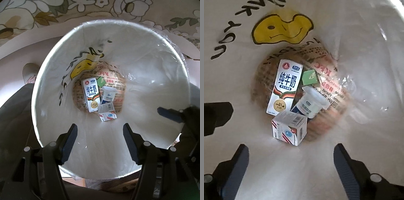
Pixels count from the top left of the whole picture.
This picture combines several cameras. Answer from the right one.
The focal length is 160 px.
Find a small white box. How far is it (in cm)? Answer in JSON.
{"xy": [290, 127], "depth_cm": 28.7}
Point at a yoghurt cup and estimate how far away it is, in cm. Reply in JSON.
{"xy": [310, 102], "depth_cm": 31.2}
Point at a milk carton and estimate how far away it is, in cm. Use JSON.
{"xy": [285, 87], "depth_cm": 32.6}
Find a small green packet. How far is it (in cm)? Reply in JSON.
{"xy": [310, 77], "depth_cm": 32.5}
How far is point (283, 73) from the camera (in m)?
0.318
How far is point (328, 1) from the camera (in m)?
0.112
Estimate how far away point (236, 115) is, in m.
0.275
